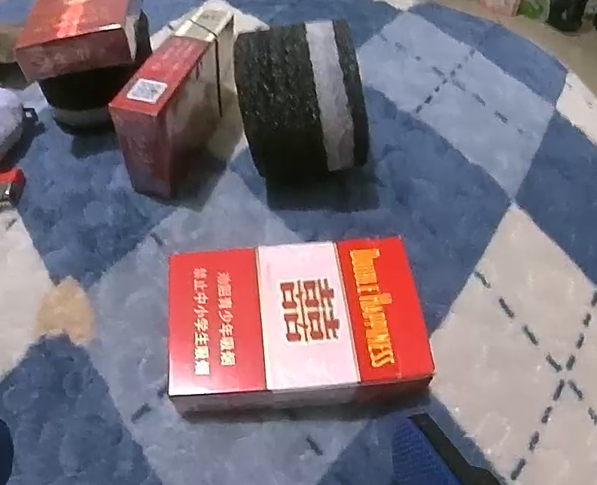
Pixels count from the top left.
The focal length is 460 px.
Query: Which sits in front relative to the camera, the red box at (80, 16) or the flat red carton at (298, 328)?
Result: The nearer one is the flat red carton.
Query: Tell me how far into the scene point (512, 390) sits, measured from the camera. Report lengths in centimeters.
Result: About 17.2 cm.
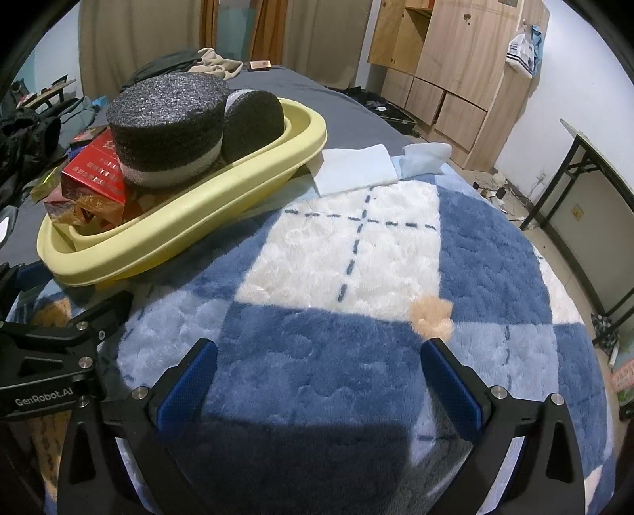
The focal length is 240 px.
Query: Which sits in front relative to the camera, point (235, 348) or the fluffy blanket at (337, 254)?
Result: The nearer one is point (235, 348).
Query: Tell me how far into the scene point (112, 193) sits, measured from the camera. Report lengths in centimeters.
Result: About 12.7 cm.
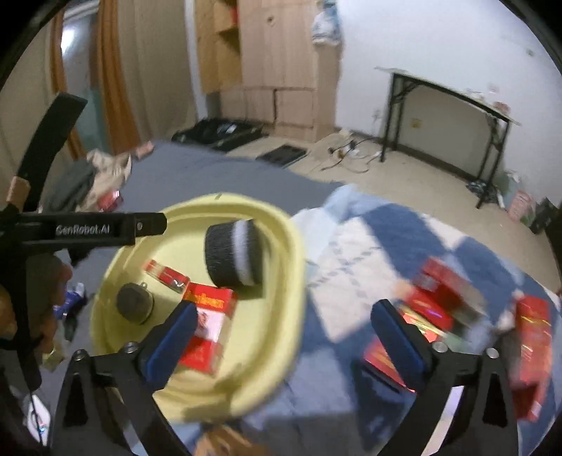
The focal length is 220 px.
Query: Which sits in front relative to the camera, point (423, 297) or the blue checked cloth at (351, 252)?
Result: The nearer one is point (423, 297).
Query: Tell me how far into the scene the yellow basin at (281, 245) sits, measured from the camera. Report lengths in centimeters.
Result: About 23.2 cm.
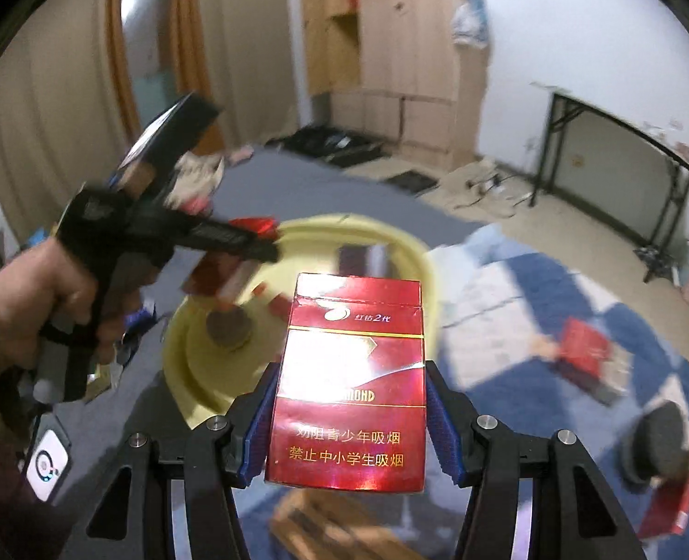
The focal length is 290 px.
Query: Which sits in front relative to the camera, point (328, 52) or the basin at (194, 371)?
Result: The nearer one is the basin at (194, 371).
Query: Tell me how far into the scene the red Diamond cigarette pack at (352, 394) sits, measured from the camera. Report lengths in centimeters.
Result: About 9.9 cm.
